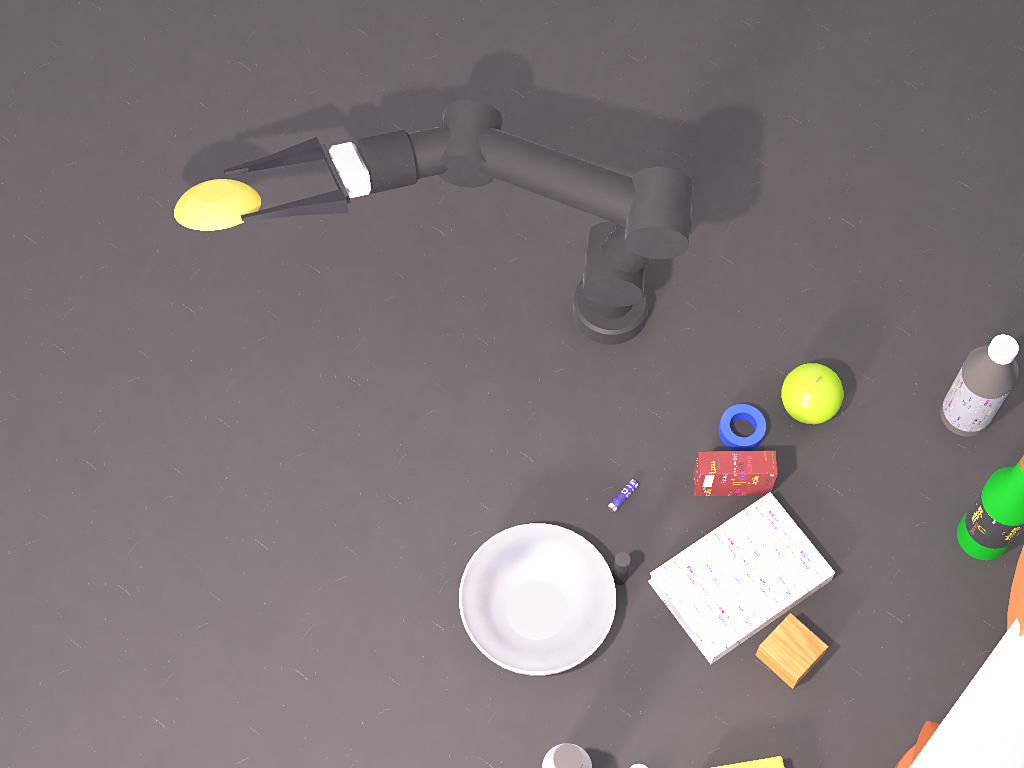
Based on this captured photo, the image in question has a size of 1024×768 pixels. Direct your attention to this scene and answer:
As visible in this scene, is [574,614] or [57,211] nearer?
[574,614]

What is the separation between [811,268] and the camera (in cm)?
206.8

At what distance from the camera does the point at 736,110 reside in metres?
2.166

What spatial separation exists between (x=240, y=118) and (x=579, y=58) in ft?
1.481

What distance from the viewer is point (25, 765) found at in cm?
181.7

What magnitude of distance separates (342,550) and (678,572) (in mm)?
385

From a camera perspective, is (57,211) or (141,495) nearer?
(141,495)

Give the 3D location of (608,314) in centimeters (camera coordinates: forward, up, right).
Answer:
(199.2, 8.3, 11.5)

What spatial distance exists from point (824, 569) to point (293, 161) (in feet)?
2.515

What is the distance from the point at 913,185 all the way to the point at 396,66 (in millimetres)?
687

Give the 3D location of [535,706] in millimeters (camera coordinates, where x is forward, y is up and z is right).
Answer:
(1840, -356, 26)

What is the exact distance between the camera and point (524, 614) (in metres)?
1.880

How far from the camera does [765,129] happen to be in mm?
2154

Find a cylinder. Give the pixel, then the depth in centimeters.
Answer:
(621, 568), 184.4 centimeters

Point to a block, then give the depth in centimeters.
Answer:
[791, 650], 182.2 centimeters

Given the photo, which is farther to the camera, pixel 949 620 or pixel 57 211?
pixel 57 211

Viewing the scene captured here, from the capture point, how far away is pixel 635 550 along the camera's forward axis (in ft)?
6.283

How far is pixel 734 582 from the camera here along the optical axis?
1.867m

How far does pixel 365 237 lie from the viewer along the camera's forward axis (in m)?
2.091
